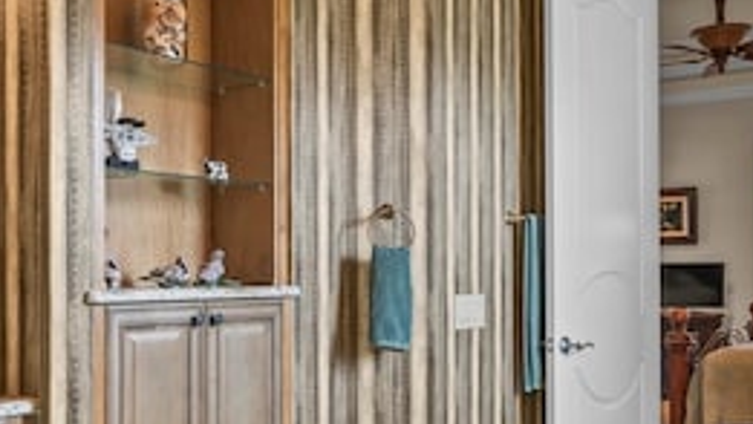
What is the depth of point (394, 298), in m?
3.109
